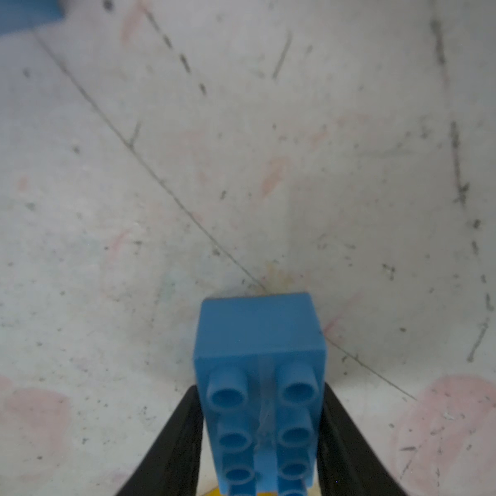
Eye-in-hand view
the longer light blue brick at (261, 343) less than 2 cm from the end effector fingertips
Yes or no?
no
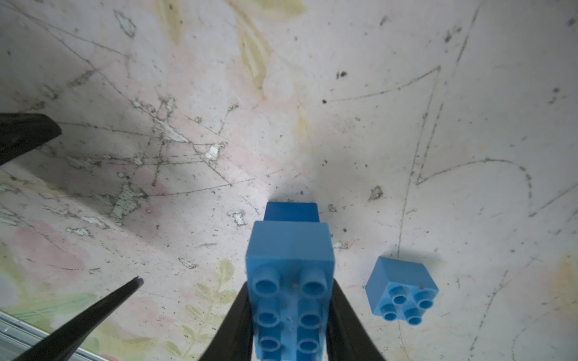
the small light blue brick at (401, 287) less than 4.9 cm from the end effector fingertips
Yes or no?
no
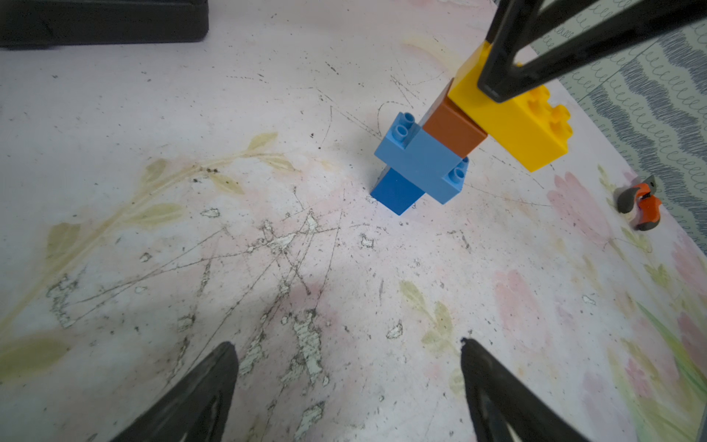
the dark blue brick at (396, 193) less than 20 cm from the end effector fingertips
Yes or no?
yes
